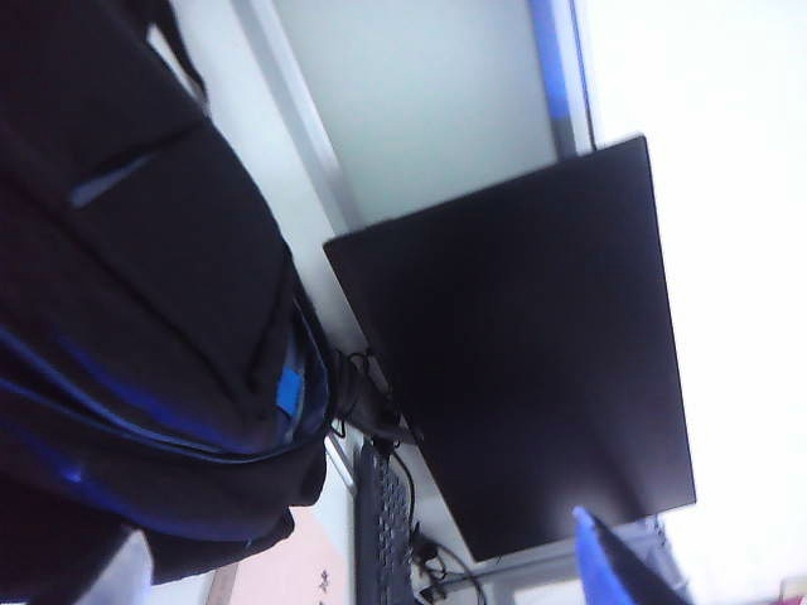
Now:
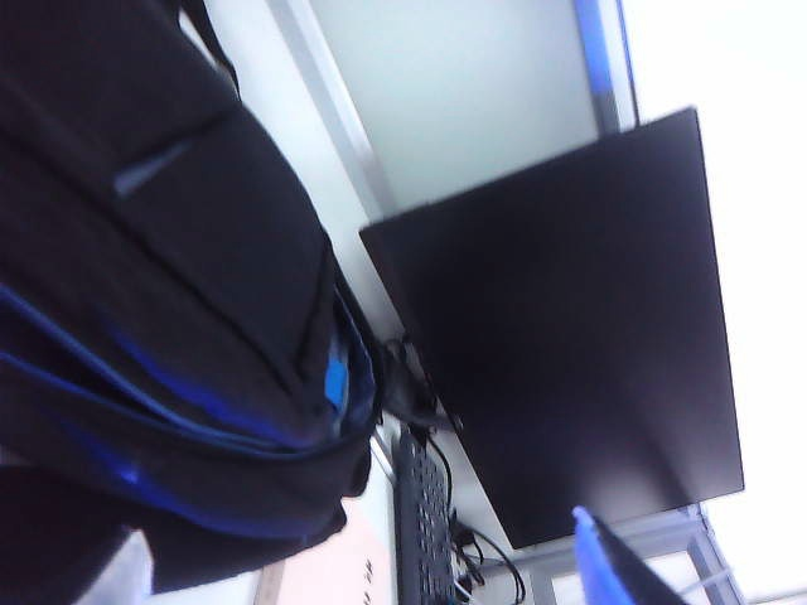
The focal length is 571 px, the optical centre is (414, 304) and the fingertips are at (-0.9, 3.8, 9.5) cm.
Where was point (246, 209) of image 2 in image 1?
[203, 219]
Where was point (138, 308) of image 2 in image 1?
[84, 315]
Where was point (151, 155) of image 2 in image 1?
[111, 167]
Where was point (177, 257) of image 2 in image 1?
[127, 266]
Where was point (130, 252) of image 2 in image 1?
[80, 261]
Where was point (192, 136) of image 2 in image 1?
[154, 149]
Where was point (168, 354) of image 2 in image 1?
[111, 359]
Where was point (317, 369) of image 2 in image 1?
[269, 379]
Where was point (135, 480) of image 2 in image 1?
[79, 481]
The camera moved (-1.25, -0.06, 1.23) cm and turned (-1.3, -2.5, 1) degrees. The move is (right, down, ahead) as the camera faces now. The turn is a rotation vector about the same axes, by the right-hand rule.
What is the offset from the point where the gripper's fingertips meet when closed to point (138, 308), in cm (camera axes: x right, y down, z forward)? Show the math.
In image 1: (84, 315)
Lens distortion: small
Without the rotation = (84, 315) rotated by (1.3, 2.5, -1) degrees = (117, 307)
Disparity in x = 117 - 138 = -21 px
Pixels from centre = 117 - 414 = -297 px
Depth = (focal length · move right - pixels from centre · move ahead) / disparity = (571 · (-1.25) - (-297) · 1.23) / (-21) = (-713.75 - (-365.31)) / (-21) = -348.44 / (-21) = 16.6 cm
Right of the camera = (x - centre x) · depth / focal length = (138 - 414) · 16.6 / 571 = -8.0 cm
Down from the camera = (y - centre y) · depth / focal length = (308 - 304) · 16.6 / 571 = 0.1 cm
From the fingertips = (right, down, depth) - fingertips = (-8.0, 0.1, 16.6) - (-0.9, 3.8, 9.5) = (-7.1, -3.7, 7.1) cm
Is that point where the fingertips would close? no
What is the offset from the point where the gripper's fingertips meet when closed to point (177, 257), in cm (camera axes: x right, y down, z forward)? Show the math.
In image 1: (127, 266)
Lens distortion: small, but there's too little parallax to triangulate reliably
Depth by eye ≈ 19.9 cm
Right of the camera = (x - centre x) · depth / focal length = (177 - 414) · 19.9 / 571 = -8.3 cm
Down from the camera = (y - centre y) · depth / focal length = (257 - 304) · 19.9 / 571 = -1.6 cm
From the fingertips = (right, down, depth) - fingertips = (-8.3, -1.6, 19.9) - (-0.9, 3.8, 9.5) = (-7.4, -5.4, 10.4) cm
Is that point where the fingertips would close? no
